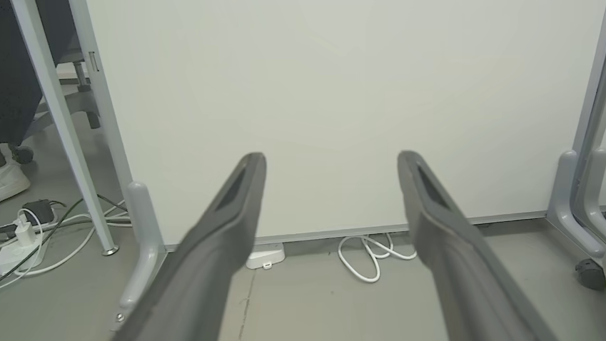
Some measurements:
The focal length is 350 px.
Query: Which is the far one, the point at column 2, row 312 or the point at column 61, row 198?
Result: The point at column 61, row 198.
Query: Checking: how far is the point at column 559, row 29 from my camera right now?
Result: 60.1 centimetres.
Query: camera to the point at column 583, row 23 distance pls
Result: 59.3 centimetres.
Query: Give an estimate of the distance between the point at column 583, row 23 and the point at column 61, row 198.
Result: 153.0 centimetres.
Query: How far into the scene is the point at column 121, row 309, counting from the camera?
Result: 71.0 centimetres.
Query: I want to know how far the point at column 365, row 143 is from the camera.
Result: 71.7 centimetres.
